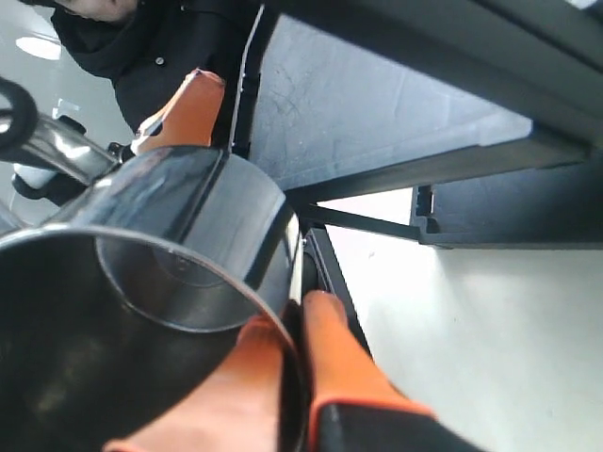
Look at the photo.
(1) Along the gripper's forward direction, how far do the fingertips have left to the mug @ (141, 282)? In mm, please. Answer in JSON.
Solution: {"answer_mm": 39}
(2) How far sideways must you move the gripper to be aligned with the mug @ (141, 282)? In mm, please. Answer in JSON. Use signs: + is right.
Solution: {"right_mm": -53}
